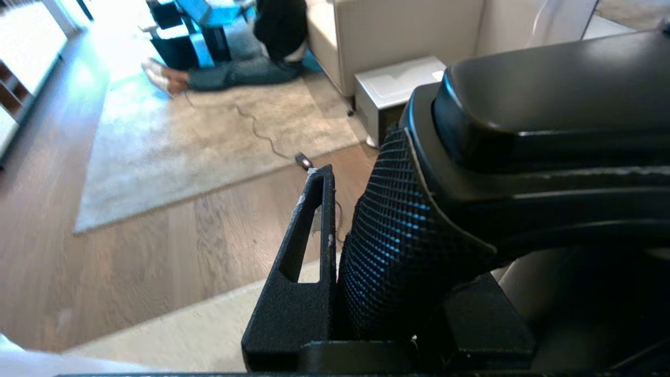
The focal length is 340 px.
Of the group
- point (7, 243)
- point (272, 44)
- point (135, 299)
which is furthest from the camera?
point (272, 44)

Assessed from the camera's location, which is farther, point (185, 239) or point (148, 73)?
point (148, 73)

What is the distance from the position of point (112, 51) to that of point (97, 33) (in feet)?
2.25

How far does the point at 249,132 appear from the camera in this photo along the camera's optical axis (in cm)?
206.4

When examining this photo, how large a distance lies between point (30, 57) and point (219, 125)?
5.966ft

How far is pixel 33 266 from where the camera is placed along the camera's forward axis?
1551mm

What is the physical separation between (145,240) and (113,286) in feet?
0.77

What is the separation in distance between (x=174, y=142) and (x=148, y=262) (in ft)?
2.85

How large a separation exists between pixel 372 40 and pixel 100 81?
238.6 centimetres

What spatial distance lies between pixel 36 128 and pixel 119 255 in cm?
161.4

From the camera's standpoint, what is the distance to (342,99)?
2.19m

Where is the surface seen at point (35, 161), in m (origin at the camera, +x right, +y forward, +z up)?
(-1.895, 2.125, 0.206)

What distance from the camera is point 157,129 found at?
86.68 inches

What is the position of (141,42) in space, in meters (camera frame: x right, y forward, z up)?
(-1.846, 3.197, 1.435)

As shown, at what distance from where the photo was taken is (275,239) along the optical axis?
1496 millimetres

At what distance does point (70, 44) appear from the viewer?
3.47m

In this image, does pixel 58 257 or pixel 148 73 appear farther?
pixel 148 73

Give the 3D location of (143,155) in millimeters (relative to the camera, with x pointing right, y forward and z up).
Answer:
(-1162, 2034, 231)

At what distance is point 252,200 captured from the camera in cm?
167.4

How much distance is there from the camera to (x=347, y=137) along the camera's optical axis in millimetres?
1919

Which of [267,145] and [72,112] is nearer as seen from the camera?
[267,145]

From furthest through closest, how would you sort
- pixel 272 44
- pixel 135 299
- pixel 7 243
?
1. pixel 272 44
2. pixel 7 243
3. pixel 135 299

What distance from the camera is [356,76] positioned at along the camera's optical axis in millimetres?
1824
